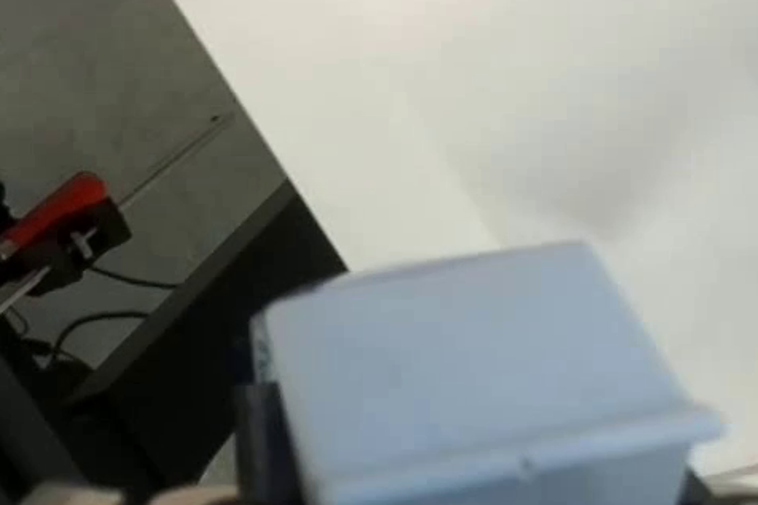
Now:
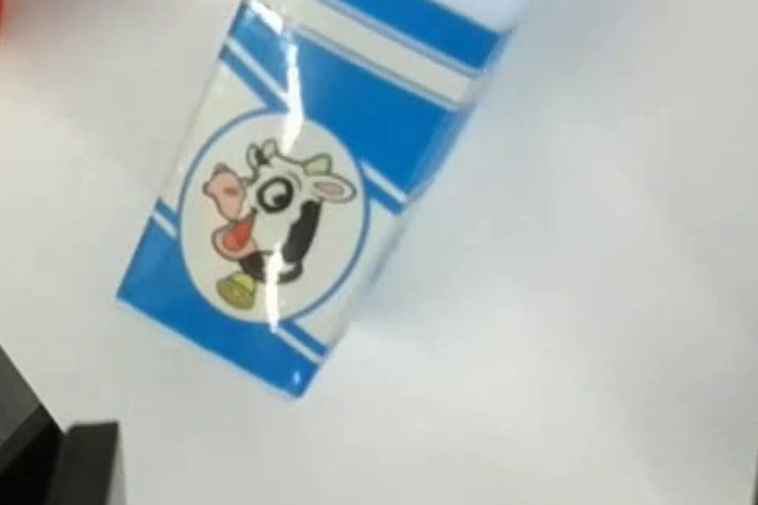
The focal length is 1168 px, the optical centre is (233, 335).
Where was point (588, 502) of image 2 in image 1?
out of view
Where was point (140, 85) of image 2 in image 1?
out of view
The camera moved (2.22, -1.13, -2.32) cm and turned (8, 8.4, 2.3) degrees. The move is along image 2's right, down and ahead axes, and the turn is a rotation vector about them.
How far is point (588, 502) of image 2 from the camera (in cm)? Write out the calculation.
In image 1: out of view, so can't triangulate
Depth by eye ≈ 25.1 cm
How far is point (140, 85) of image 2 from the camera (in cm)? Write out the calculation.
In image 1: out of view, so can't triangulate
Depth by eye ≈ 24.3 cm
